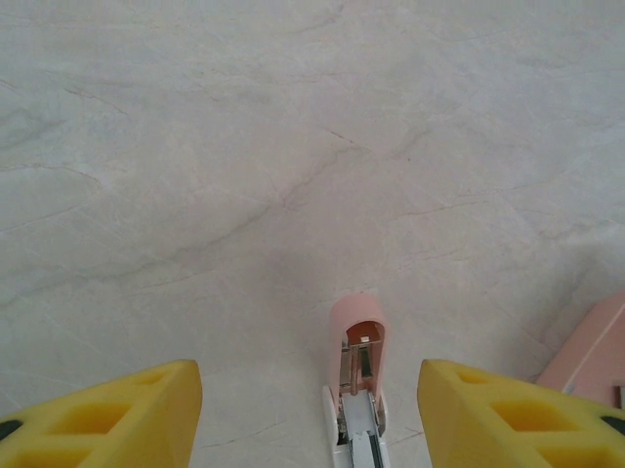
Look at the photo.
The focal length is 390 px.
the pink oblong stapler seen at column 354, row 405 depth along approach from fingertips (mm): 60
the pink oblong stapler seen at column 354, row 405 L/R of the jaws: right
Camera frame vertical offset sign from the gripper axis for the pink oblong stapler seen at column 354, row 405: down
